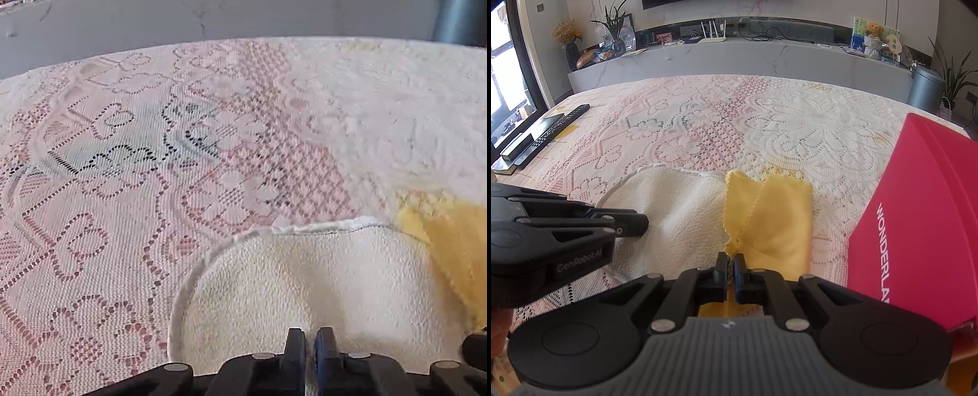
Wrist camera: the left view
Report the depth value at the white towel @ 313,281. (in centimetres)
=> 18.3 cm
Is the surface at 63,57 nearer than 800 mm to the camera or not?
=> no
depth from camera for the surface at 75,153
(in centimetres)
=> 30.5 cm
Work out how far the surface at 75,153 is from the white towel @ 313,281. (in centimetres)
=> 22.2 cm
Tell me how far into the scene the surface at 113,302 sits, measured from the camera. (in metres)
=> 0.197 m
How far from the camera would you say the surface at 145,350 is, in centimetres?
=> 17.9 cm
